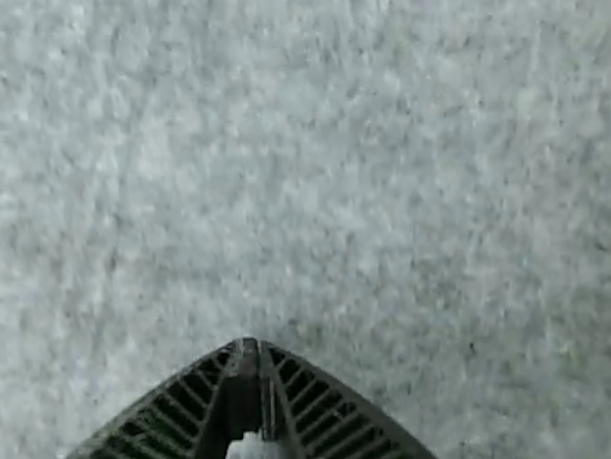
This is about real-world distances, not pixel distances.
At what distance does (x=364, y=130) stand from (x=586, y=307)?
2.21 inches

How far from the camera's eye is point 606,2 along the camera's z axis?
0.13m

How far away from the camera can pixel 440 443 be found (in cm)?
12.5

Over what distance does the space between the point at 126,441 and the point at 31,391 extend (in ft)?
0.17

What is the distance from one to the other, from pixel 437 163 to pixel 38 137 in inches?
3.39

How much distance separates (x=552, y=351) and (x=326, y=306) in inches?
1.76

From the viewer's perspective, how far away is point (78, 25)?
13.9 centimetres

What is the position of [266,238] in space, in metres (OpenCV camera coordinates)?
(-0.008, 0.002, 0.131)

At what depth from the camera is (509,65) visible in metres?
0.13

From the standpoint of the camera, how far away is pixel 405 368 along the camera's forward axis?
0.416 feet

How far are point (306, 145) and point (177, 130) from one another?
1.10 inches

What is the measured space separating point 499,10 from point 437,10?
0.040ft

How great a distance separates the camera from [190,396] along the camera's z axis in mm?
105

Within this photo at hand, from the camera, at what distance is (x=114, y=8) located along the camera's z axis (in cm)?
13.8

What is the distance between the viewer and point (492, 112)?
0.425 feet

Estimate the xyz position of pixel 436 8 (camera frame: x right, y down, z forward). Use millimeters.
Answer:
(27, -45, 133)

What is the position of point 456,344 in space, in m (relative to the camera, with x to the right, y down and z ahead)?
(0.030, 0.023, 0.126)

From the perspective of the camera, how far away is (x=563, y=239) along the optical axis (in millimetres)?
126
